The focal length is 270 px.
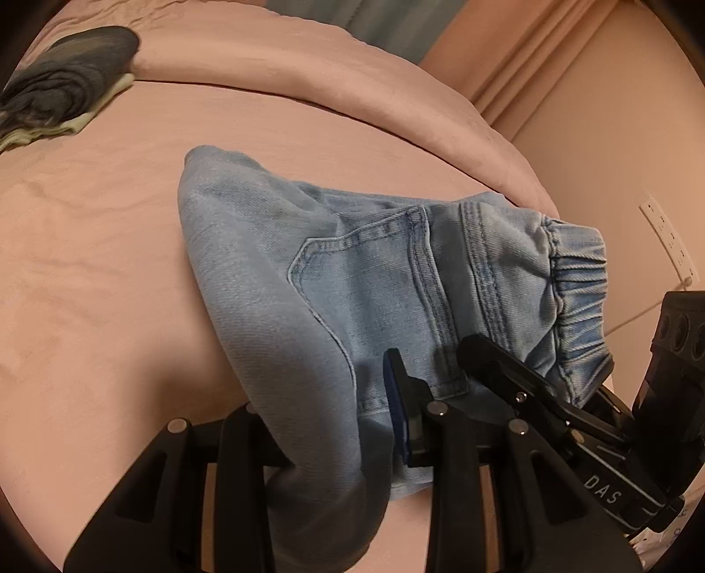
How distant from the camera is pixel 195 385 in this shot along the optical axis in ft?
0.383

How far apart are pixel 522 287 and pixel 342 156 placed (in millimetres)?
271

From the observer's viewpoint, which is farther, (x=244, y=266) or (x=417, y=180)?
(x=417, y=180)

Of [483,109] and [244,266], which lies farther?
[483,109]

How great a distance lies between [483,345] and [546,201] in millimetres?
709

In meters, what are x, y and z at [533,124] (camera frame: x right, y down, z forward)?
(0.991, -0.906, 1.044)

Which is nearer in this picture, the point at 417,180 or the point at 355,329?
the point at 355,329

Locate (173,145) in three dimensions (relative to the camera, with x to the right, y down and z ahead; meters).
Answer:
(-0.182, -0.143, 0.199)

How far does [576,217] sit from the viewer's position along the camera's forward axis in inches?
35.80

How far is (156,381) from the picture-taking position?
10.6 centimetres

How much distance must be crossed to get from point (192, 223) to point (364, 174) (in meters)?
0.251

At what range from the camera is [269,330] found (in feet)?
0.260

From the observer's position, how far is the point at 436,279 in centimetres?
13.4

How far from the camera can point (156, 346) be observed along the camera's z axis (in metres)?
0.116

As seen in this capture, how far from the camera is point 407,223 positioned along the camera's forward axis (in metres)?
0.143

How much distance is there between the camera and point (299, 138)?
0.960 feet

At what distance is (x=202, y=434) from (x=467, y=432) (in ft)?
0.259
